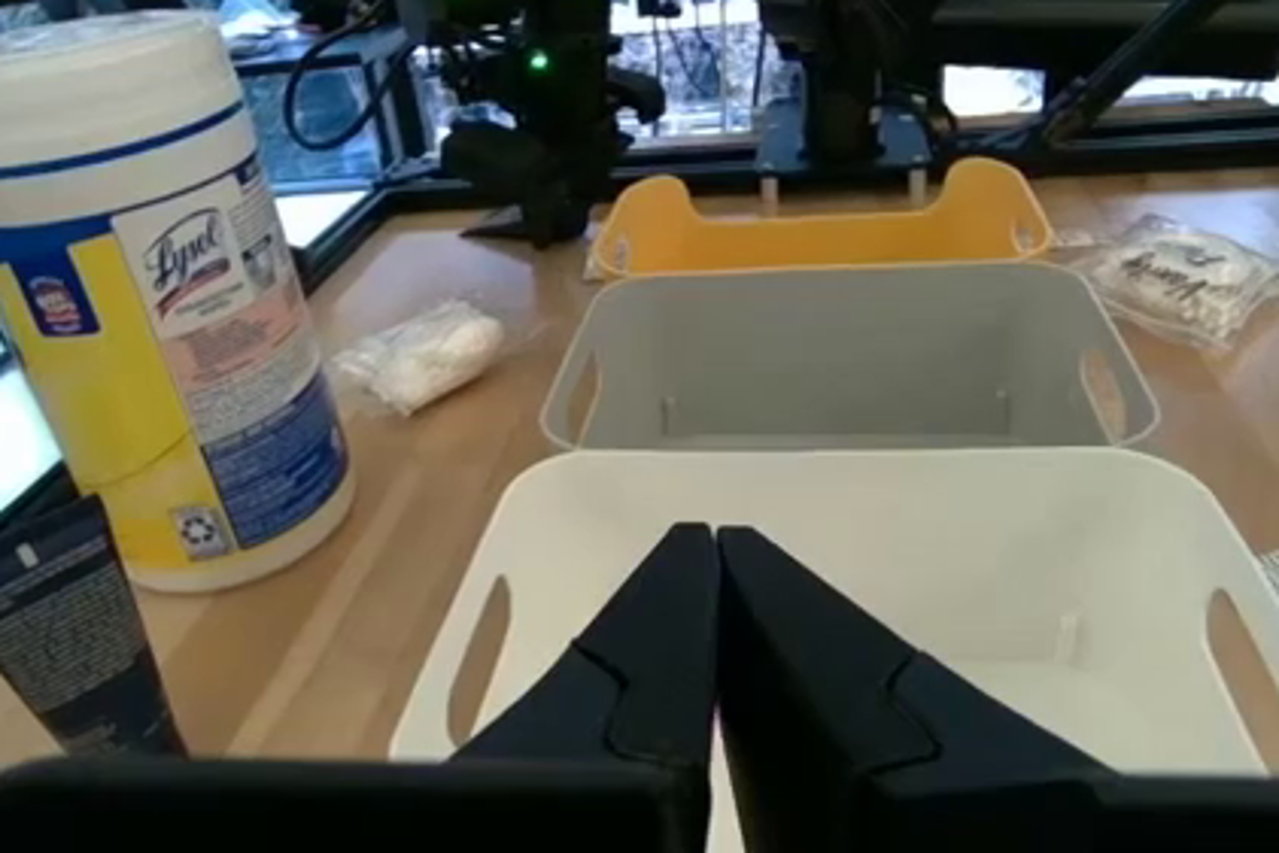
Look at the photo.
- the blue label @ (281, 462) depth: 16 inches
